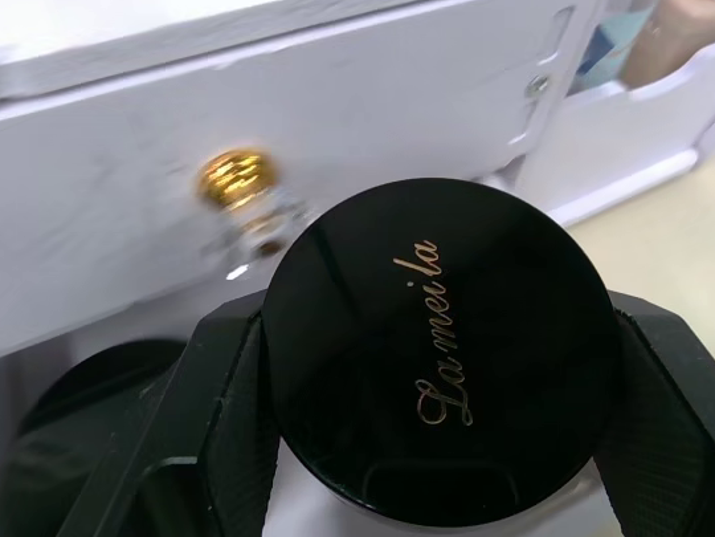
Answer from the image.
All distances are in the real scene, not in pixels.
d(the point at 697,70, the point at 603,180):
47 mm
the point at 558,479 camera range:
67 mm
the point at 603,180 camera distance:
193 mm
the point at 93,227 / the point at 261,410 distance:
44 mm
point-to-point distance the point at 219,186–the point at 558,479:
72 mm
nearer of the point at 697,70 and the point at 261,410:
The point at 261,410
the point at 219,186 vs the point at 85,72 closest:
The point at 85,72
